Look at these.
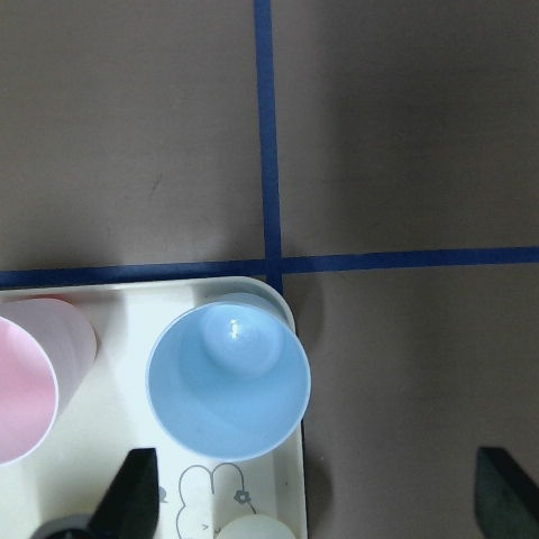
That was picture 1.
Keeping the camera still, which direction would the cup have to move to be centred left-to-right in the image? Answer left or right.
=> right
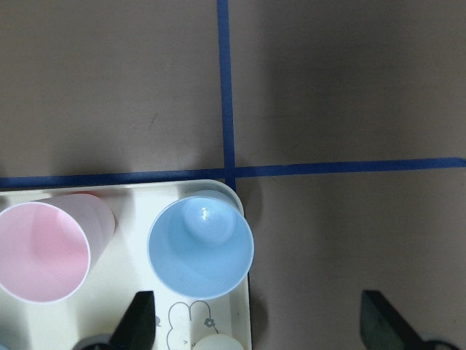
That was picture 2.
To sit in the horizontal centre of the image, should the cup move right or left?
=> right
